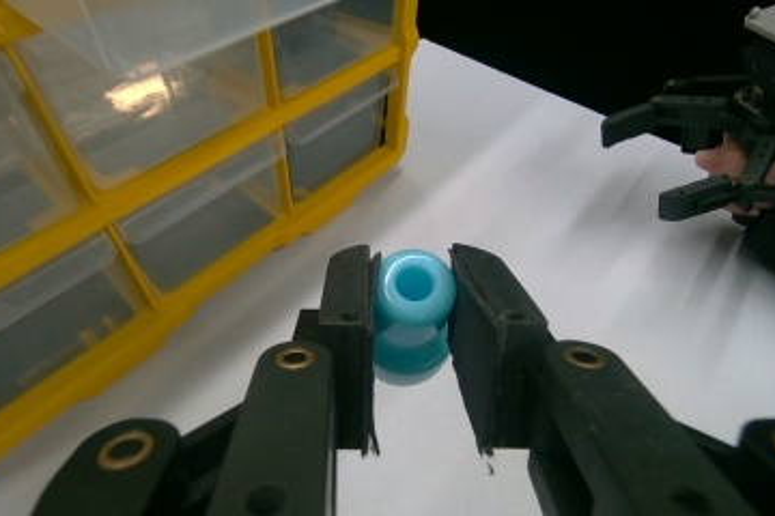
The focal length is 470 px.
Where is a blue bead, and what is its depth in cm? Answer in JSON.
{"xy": [412, 312], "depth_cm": 8.9}
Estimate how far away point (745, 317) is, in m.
0.347
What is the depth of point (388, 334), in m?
0.093
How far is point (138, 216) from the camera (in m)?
0.251
